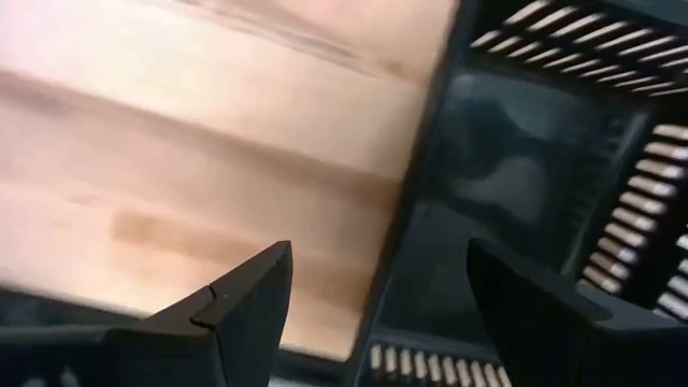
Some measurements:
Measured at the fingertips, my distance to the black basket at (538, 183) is 83 millimeters.
